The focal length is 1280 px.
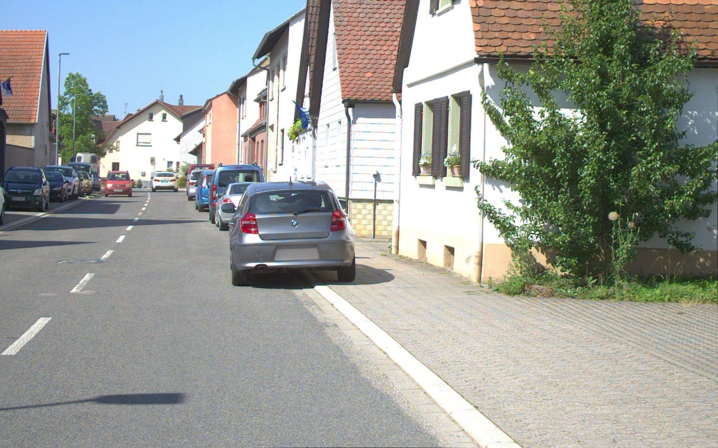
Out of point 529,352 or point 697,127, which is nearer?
point 529,352

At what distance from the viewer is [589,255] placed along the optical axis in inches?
660

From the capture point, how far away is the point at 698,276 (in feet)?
56.3

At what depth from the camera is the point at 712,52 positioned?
17.0 meters

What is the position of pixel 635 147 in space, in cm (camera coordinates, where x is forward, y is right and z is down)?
(1613, 351, -90)

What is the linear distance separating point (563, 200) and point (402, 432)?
9.85m

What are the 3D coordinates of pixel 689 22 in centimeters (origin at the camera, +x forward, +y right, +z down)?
(1749, 454, -268)

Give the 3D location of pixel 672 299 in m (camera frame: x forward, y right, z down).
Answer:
(15.60, 3.84, 0.98)

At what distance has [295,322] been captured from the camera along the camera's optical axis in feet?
42.4

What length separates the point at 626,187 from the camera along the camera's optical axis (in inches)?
650

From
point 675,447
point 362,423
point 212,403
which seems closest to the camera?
point 675,447

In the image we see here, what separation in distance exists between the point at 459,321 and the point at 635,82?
4832 mm

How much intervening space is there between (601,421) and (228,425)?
2258 mm

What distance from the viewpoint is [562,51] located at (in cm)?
1720

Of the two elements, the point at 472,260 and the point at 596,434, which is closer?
the point at 596,434

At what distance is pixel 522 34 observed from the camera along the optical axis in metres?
17.5

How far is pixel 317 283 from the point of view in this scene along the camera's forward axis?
17538mm

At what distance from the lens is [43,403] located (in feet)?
27.6

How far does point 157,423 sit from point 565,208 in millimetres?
9766

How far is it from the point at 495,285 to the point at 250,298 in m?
3.50

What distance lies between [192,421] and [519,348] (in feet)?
12.8

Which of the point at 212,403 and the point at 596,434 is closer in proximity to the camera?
the point at 596,434

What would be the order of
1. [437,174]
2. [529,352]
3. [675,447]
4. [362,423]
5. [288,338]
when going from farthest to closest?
[437,174] > [288,338] > [529,352] > [362,423] > [675,447]
